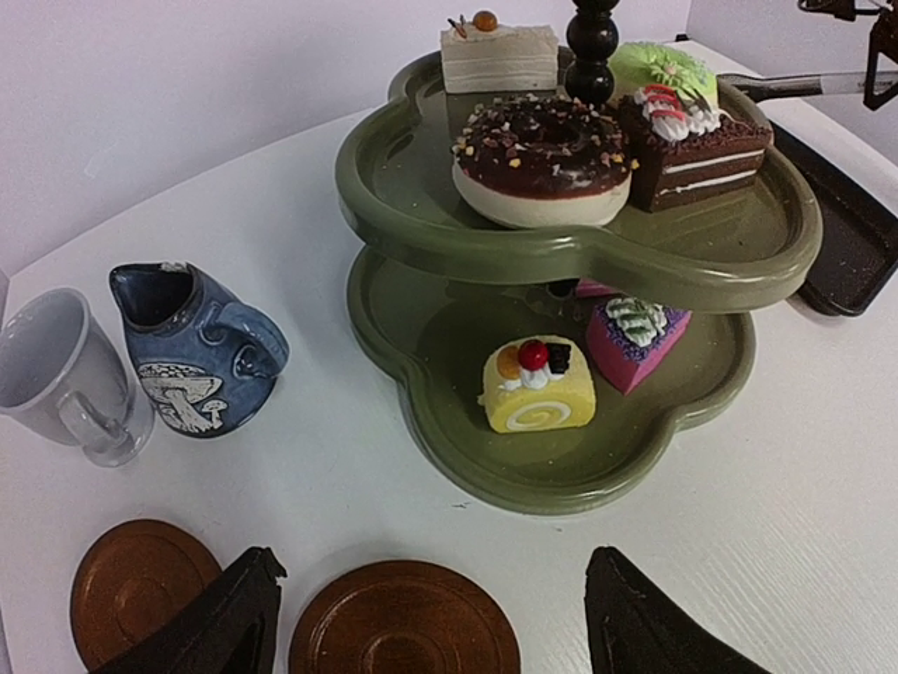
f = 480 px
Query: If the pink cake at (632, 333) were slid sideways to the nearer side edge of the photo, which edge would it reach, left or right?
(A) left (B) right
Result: B
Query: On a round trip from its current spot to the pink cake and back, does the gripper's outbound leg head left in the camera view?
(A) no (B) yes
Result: A
